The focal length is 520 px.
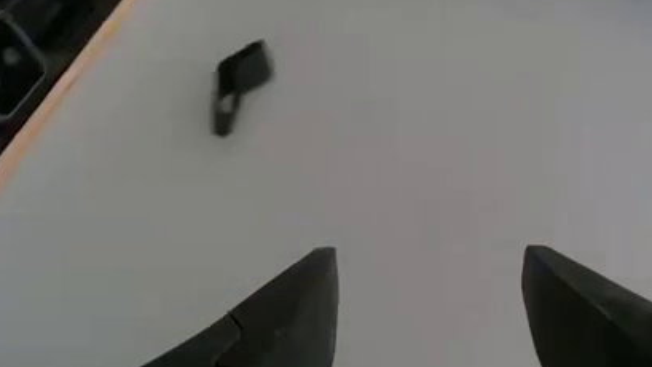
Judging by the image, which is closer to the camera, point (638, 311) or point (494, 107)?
point (638, 311)

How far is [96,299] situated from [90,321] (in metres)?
0.010

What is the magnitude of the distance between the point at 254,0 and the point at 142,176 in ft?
0.471

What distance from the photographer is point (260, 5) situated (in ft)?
1.130

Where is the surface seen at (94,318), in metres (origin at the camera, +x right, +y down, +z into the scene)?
(-0.100, 0.059, 0.238)

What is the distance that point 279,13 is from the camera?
1.113ft

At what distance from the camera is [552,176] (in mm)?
257

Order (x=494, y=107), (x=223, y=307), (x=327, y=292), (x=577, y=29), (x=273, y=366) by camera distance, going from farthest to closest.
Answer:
(x=577, y=29), (x=494, y=107), (x=223, y=307), (x=327, y=292), (x=273, y=366)

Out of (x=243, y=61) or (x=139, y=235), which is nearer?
(x=139, y=235)

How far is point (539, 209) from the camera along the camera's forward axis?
248mm

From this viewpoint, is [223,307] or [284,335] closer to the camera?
[284,335]

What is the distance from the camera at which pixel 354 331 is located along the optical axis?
224 millimetres

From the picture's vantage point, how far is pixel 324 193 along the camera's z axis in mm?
263

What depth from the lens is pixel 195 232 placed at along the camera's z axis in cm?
25.7

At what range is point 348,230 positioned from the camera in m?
0.250

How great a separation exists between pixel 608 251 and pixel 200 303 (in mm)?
190

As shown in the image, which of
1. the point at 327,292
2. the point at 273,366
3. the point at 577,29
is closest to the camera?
the point at 273,366

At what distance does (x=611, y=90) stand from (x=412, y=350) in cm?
19.1

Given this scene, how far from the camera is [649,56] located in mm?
297

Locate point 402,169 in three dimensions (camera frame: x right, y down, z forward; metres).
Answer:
(0.040, -0.007, 0.267)

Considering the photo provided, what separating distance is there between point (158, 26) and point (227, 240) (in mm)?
163

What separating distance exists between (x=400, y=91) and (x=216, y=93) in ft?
0.345

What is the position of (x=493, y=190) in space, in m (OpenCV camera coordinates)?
(0.085, 0.004, 0.256)
